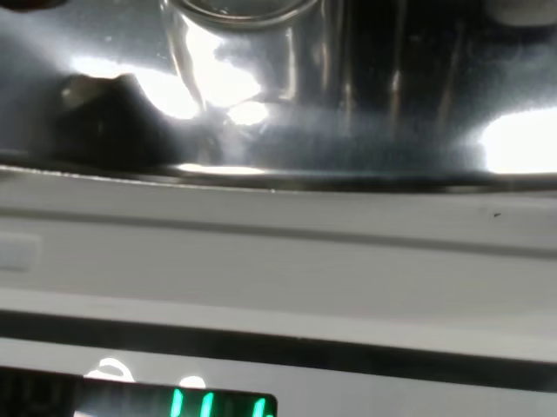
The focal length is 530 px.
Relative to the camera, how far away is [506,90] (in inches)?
4.66

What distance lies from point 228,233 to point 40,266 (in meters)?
0.043

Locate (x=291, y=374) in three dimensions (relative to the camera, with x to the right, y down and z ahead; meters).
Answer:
(0.002, 0.035, 0.113)

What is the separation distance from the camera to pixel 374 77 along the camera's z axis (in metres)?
0.122

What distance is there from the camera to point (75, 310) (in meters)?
0.117

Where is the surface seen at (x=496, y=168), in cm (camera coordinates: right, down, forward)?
(4.4, -0.8, 11.0)

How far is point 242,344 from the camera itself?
0.115 meters

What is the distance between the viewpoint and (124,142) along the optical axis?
4.60 inches

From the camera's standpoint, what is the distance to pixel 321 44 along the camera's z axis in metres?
0.127

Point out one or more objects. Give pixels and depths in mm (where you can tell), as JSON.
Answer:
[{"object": "beaker", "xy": [235, 52]}, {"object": "balance", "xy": [278, 261], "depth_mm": 119}]

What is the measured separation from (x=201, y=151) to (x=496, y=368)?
76mm

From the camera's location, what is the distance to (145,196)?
0.412ft

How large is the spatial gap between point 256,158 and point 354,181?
2.2cm

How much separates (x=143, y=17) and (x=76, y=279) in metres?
0.066

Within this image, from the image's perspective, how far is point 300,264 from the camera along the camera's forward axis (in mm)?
119
